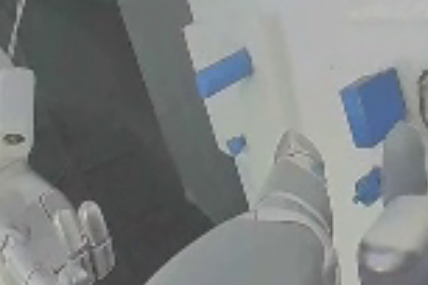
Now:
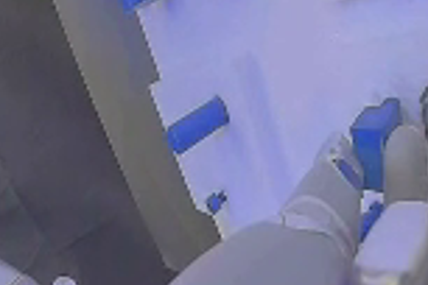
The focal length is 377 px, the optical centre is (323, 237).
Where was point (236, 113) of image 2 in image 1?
[260, 66]
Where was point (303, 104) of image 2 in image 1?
[320, 68]
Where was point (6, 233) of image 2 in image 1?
[40, 150]
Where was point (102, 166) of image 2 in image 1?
[133, 95]
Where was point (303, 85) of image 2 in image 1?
[321, 51]
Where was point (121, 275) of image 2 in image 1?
[144, 203]
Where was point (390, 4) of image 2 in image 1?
out of view
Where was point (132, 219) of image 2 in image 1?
[159, 150]
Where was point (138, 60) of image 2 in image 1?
[174, 3]
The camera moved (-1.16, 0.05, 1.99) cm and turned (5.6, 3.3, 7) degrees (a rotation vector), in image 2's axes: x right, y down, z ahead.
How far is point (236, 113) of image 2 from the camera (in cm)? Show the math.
Match in image 1: (260, 66)
Lens distortion: too large to triangulate
Depth ≈ 22.6 cm
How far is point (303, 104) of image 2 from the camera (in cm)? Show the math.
Match in image 1: (320, 68)
Lens distortion: too large to triangulate
Depth ≈ 19.2 cm
